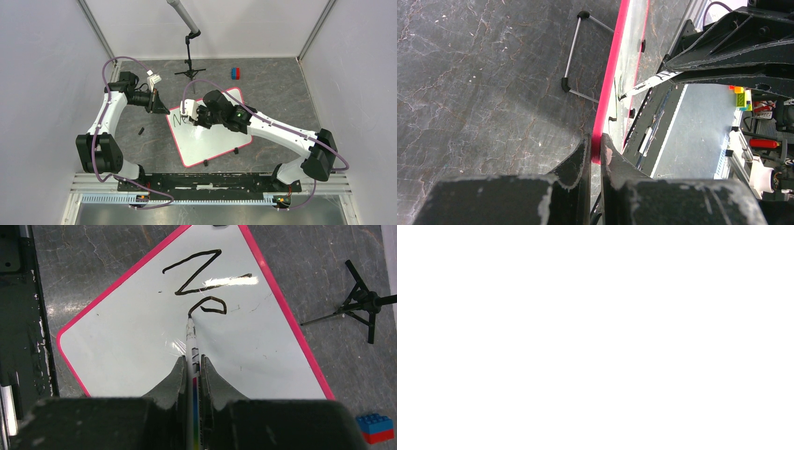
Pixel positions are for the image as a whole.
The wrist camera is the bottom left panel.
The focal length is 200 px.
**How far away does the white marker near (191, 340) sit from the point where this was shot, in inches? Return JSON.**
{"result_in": 6}

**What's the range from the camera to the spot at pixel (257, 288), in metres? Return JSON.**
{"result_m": 0.16}

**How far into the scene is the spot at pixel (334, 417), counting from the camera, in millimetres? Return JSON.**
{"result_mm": 33}

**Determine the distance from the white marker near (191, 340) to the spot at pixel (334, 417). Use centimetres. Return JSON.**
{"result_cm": 13}

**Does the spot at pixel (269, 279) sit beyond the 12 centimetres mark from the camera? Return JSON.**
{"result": true}

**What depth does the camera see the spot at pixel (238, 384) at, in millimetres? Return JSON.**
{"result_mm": 196}

